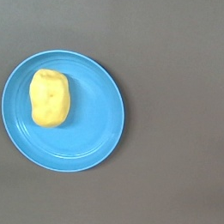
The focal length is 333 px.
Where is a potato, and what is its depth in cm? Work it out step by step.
Pixel: (50, 97)
Edges: (47, 69), (53, 126)
Size in the image = √((53 - 47)² + (126 - 69)²) = 57 px
Actual size ≈ 8.6 cm
Depth = focal length × actual size / size in the image = 333 × 8.6 / 57 = 50.2 cm
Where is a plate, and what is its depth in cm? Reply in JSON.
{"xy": [87, 125], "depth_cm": 55.9}
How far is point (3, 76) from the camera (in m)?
0.540
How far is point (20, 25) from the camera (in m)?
0.518
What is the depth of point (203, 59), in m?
0.531
